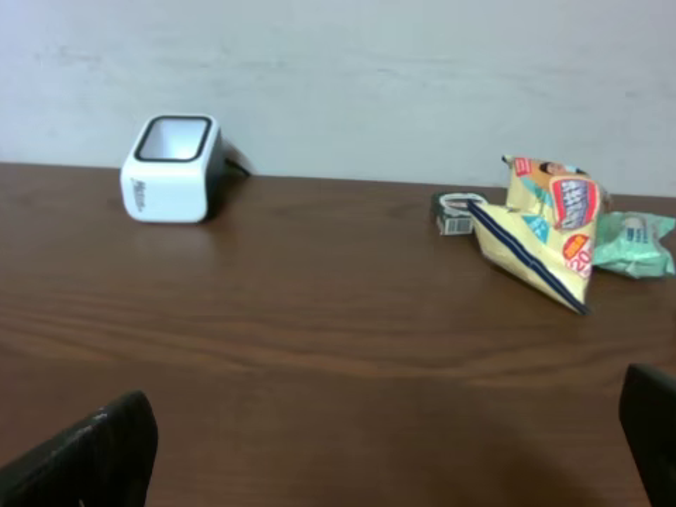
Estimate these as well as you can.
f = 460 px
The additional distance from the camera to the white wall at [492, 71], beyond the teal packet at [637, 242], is 11.8cm.
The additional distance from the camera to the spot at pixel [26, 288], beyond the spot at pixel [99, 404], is 10.9cm.
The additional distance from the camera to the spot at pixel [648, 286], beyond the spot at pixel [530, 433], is 12.6cm.
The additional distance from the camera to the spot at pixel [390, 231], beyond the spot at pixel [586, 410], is 20.8cm.
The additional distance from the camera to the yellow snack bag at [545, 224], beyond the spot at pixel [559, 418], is 10.5cm.
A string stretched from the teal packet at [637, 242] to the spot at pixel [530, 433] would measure 23.9cm.
